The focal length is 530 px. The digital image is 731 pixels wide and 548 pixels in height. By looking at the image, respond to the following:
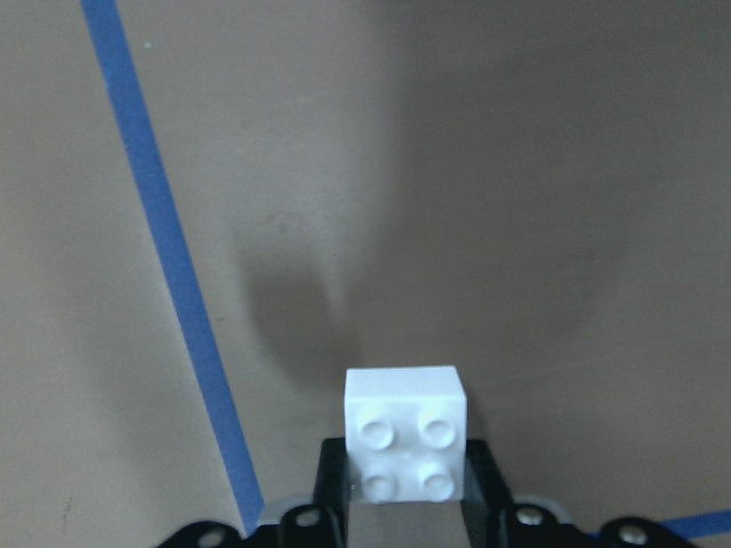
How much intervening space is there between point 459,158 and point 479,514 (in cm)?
10.3

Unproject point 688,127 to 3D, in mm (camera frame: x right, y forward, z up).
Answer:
(98, 163, 45)

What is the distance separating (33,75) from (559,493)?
228 millimetres

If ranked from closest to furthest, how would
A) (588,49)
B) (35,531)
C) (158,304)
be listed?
(588,49) < (158,304) < (35,531)

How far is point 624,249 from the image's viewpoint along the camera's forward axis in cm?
17.2

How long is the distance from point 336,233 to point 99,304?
0.085 meters

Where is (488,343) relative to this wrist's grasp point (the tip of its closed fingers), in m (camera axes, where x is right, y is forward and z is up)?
(0.028, 0.020, 0.035)

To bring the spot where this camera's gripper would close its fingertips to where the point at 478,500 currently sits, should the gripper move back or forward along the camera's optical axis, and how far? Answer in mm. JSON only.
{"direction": "back", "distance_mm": 29}

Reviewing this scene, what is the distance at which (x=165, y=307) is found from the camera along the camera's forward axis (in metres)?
0.181

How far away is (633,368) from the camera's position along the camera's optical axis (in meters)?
0.182

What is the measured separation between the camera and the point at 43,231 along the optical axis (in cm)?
17.6

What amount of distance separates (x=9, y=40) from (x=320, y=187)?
0.105 metres

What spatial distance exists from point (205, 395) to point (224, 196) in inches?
2.81

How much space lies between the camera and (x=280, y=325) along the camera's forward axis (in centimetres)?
18.2

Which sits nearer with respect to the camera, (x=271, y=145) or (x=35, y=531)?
(x=271, y=145)

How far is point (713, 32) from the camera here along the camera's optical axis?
0.156 m

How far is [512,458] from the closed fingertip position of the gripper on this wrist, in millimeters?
51

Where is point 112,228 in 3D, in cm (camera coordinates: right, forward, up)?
(-8.6, 17.5, 1.5)

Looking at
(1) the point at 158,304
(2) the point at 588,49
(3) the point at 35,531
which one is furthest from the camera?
(3) the point at 35,531

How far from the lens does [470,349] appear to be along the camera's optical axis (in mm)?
181

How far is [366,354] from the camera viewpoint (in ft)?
0.602

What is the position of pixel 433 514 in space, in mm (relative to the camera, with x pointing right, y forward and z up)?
(24, 200, -91)

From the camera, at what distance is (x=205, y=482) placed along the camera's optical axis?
0.646ft

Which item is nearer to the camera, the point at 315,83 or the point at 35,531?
the point at 315,83

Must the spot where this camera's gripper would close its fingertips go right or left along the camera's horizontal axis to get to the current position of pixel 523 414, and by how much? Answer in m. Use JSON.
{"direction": "right", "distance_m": 0.042}
